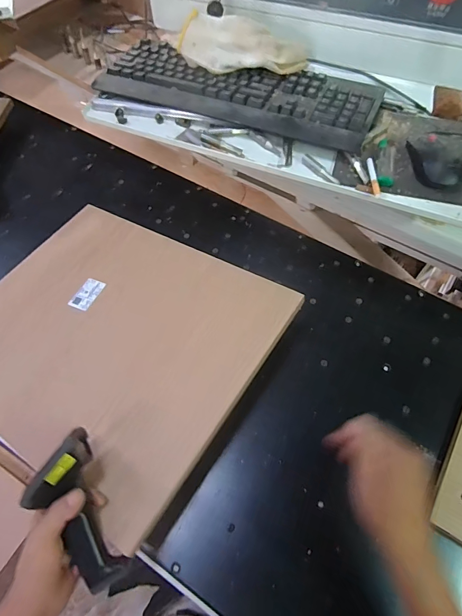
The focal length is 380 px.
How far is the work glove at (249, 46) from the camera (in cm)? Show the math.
Endpoints: (177, 37), (307, 56)
Actual span ≈ 20.8 cm
Apparent span = √((307 - 177)² + (56 - 37)²) = 131 px
Depth = focal length × actual span / apparent span = 380 × 20.8 / 131 = 60.3 cm
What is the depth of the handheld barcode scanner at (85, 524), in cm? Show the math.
Endpoints: (51, 454), (99, 593)
Actual span ≈ 16.8 cm
Apparent span = √((99 - 51)² + (593 - 454)²) = 147 px
Depth = focal length × actual span / apparent span = 380 × 16.8 / 147 = 43.4 cm
